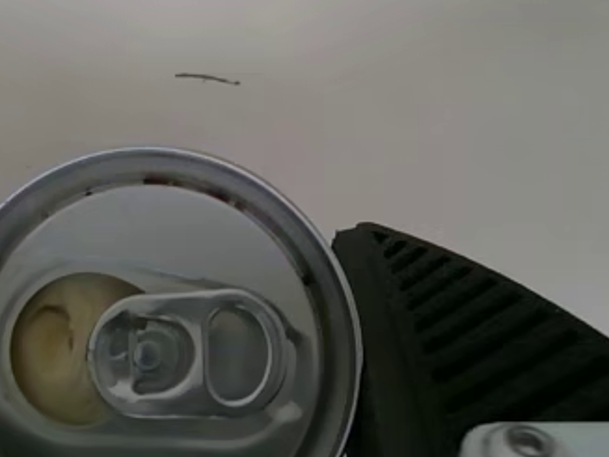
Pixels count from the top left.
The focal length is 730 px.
[request] What distance is there between the point at (284,394) and the point at (30,381)? In cm, please.
[reply] 3.4
[request] What's the depth to the point at (28,23)? In cm, please.
[reply] 24.4
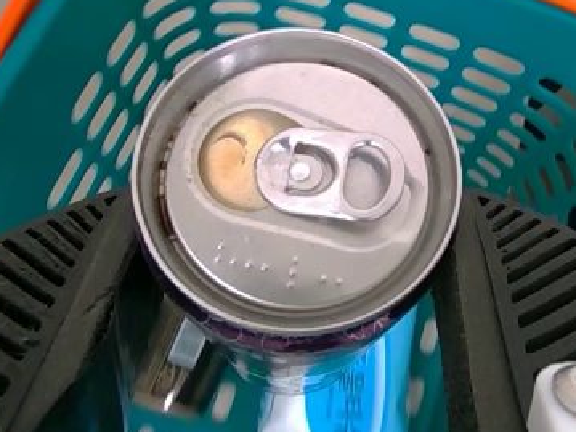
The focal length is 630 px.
[request] What distance is there between the purple can at (307,254) and the point at (119,248)? In cm, please.
[reply] 3.1
[request] What's the depth to the point at (480,148)? In cm, please.
[reply] 36.0
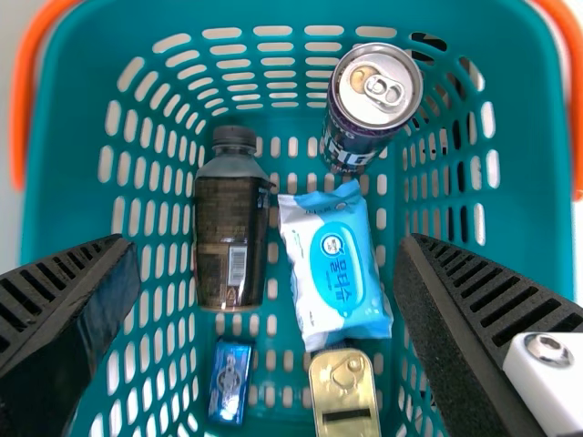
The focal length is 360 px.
[request] What distance is there between the yellow tin at (345,391) and the can at (369,110)? In cm, please.
[reply] 23.8
[request] What's the depth to the yellow tin at (345,391)? In cm, please.
[reply] 31.0
